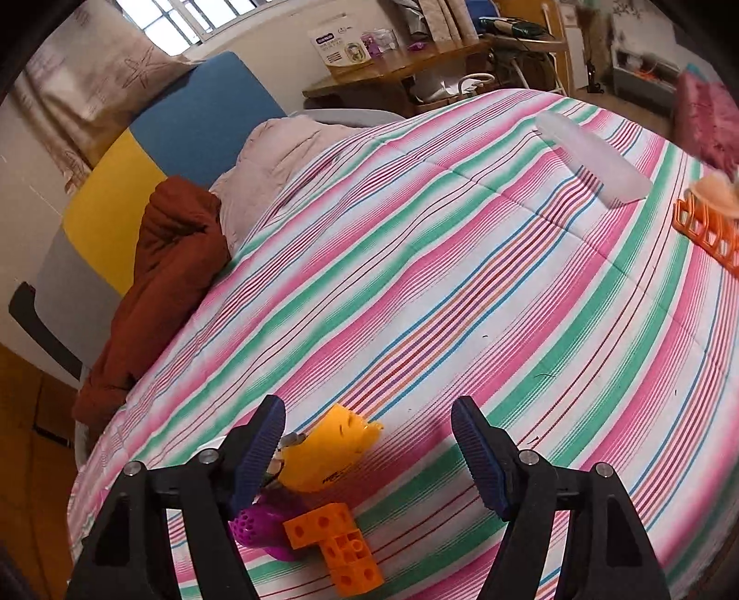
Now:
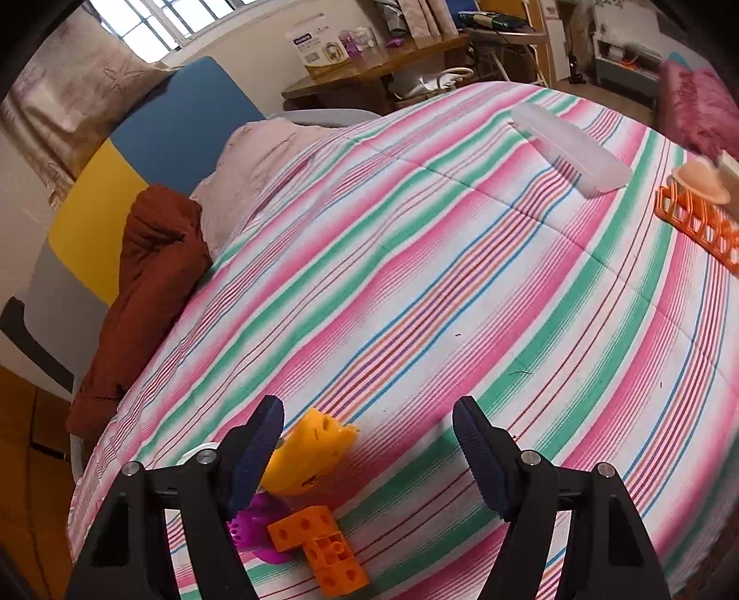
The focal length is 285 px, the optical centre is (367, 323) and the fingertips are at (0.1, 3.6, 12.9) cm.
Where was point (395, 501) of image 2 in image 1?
[416, 500]
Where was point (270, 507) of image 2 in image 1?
[287, 504]
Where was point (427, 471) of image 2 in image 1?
[449, 471]
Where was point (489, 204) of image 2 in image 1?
[515, 209]
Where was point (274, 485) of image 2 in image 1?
[292, 482]
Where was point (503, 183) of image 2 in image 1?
[528, 190]
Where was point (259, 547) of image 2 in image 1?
[271, 544]
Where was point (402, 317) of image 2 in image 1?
[430, 317]
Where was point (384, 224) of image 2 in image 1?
[411, 225]
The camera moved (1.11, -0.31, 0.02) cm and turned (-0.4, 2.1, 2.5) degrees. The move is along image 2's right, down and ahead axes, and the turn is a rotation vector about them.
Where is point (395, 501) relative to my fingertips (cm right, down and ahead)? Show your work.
Match in image 1: (416, 500)
Lens distortion: too large to triangulate
Depth ≈ 13.7 cm
Right of the camera ≈ 1.5 cm
Down from the camera ≈ 10.0 cm
Offset = (right, down, depth) - fingertips = (1.5, 10.0, 13.7) - (0.1, 3.6, 12.9) = (1.4, 6.4, 0.8) cm
Would the fingertips close on that exact spot? no
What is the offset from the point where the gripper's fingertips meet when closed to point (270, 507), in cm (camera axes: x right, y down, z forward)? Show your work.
Match in image 1: (287, 504)
Lens distortion: too large to triangulate
Depth ≈ 14.9 cm
Right of the camera ≈ -6.3 cm
Down from the camera ≈ 12.0 cm
Offset = (right, down, depth) - fingertips = (-6.3, 12.0, 14.9) - (0.1, 3.6, 12.9) = (-6.4, 8.4, 2.0) cm
Would the fingertips close on that exact spot? no
